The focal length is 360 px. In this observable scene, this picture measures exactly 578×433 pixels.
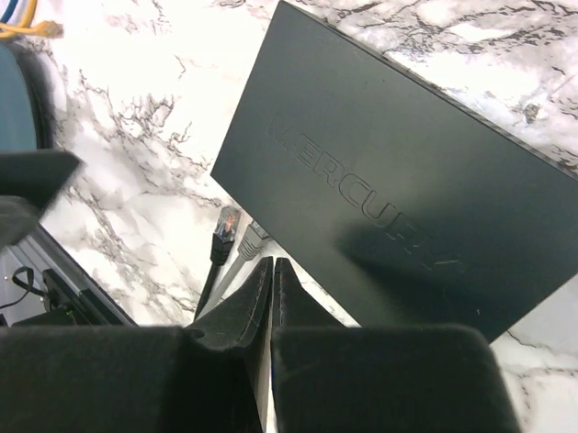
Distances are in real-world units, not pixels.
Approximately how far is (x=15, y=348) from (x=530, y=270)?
139 mm

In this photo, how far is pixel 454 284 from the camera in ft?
0.45

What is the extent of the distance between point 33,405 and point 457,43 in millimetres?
168

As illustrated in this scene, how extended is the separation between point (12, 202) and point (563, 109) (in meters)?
0.23

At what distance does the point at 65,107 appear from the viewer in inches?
14.58

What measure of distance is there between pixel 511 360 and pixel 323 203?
0.11m

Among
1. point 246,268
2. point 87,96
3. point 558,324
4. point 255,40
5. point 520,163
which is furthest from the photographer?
point 87,96

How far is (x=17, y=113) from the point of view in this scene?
0.40m

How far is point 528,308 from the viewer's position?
123mm

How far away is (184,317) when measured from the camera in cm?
30.3

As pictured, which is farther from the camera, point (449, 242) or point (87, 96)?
point (87, 96)

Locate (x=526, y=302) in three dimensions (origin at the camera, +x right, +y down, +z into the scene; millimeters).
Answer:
(82, 30, 123)

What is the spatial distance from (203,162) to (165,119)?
0.05m

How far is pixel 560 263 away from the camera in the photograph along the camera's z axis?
0.12 meters

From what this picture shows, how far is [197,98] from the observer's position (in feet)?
0.80

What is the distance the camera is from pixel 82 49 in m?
0.33

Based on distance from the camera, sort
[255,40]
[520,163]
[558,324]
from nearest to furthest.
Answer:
[520,163], [558,324], [255,40]

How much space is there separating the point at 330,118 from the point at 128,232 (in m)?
0.25

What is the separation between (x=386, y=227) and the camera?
150mm

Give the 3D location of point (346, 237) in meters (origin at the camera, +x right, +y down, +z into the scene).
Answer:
(0.026, 0.009, 0.162)

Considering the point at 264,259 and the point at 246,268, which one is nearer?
the point at 264,259

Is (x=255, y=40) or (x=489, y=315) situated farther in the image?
(x=255, y=40)

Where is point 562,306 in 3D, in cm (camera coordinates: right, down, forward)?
(10.6, 3.5, 13.8)
